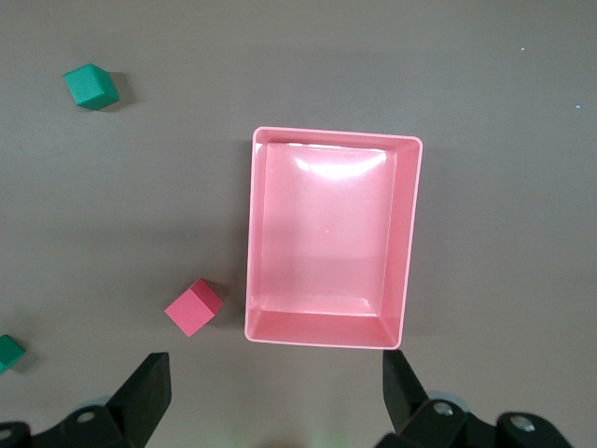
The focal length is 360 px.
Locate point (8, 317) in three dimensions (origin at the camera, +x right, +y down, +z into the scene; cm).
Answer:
(-53.4, 16.9, 65.5)

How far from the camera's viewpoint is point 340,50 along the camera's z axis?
22.85 inches

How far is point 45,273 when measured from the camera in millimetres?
641

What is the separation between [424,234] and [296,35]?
0.39 meters

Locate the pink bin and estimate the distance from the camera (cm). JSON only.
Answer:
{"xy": [408, 231], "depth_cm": 54.0}

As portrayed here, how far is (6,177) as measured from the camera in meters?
0.61

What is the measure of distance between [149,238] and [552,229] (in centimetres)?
70.2

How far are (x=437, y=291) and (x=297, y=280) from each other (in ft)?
0.82

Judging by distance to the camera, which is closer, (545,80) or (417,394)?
(417,394)

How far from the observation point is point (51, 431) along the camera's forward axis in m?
0.10

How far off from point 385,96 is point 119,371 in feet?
2.24

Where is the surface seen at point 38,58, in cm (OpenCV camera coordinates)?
(-42.9, -27.4, 58.6)

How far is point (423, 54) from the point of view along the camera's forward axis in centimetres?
58.0

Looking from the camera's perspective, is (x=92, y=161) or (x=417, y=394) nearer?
(x=417, y=394)

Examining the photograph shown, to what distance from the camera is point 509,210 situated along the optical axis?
0.62 m

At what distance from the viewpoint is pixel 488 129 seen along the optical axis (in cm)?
59.6

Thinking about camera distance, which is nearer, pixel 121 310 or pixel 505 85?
pixel 505 85

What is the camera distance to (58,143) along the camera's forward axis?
0.61 metres
